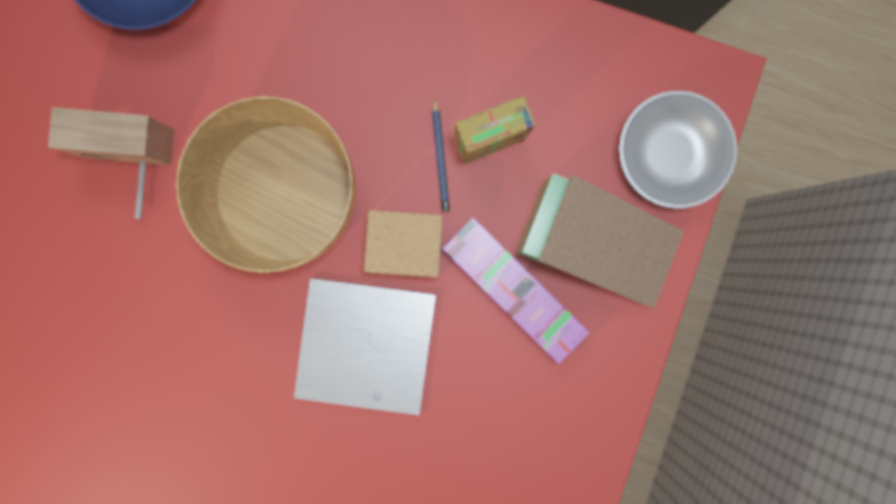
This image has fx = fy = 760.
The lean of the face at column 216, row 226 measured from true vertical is 10 degrees.
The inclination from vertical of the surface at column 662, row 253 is 59 degrees.
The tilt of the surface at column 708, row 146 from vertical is 56 degrees.
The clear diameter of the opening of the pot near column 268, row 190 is 17 centimeters.
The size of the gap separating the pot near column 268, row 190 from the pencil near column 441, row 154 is 9 centimeters.
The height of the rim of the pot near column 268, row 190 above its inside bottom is 10 centimeters.
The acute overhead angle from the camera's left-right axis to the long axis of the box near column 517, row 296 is 45 degrees.
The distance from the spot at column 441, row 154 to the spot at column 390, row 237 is 12 centimeters.
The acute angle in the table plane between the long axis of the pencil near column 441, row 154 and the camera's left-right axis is 84 degrees.
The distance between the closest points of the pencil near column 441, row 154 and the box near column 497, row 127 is 1 centimeter.
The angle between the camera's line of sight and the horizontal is 89 degrees.
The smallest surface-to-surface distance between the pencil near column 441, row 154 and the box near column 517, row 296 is 2 centimeters.
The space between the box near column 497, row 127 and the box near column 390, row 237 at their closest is 7 centimeters.
